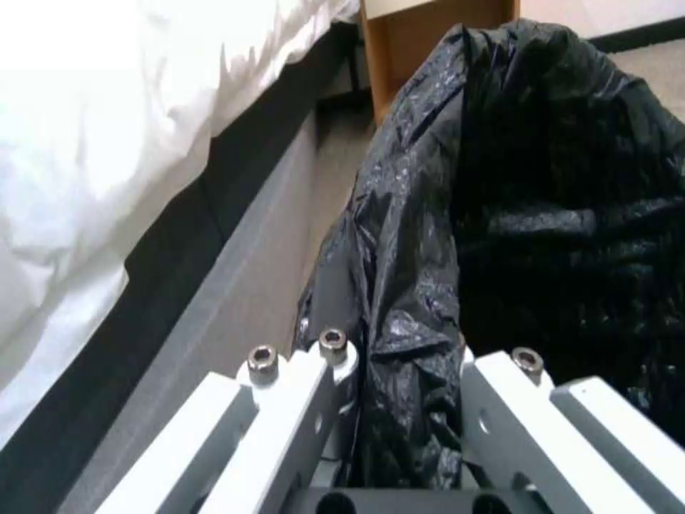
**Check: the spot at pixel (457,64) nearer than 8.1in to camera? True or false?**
true

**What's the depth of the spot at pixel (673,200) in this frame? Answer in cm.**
The camera is 15.1cm from the spot at pixel (673,200).

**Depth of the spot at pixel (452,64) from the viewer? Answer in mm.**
The depth is 131mm.

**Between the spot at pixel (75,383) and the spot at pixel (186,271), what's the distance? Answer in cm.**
About 14.3cm apart.

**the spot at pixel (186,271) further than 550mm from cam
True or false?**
false

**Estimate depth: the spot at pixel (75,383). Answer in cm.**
It's about 27.3cm away.

